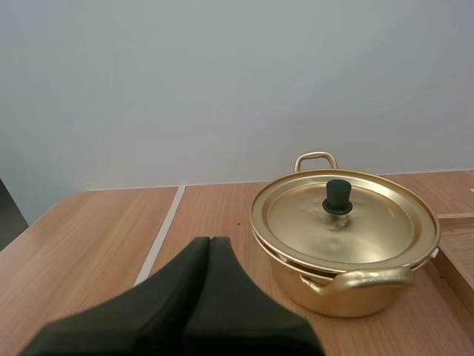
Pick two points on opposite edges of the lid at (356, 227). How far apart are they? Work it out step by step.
Real span ≈ 16.8 cm
Edges: (264, 188), (426, 258)
Apparent span = √((426 − 264)² + (258 − 188)²) = 176 px
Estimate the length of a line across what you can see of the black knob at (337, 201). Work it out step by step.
Real span ≈ 3.3 cm
Edges: (337, 179), (337, 214)
Apparent span = 214 − 179 = 35 px
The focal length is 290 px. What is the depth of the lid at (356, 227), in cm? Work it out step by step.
Distance = focal length × real span / apparent span = 290 × 16.8 / 176 = 27.7 cm
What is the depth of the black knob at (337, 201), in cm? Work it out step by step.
Distance = focal length × real span / apparent span = 290 × 3.3 / 35 = 27.3 cm
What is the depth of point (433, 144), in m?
0.452
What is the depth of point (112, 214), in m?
0.447
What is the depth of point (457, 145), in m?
0.451
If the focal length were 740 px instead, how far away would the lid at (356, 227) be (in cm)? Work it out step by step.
Distance = focal length × real span / apparent span = 740 × 16.8 / 176 = 70.6 cm
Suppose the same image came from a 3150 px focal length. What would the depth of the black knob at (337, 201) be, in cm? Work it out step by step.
Distance = focal length × real span / apparent span = 3150 × 3.3 / 35 = 297.0 cm
